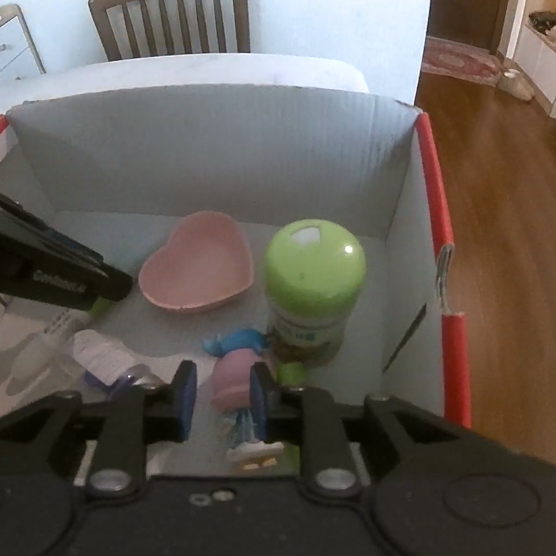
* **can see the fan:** No.
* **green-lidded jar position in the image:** column 313, row 290
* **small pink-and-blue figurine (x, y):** column 236, row 377
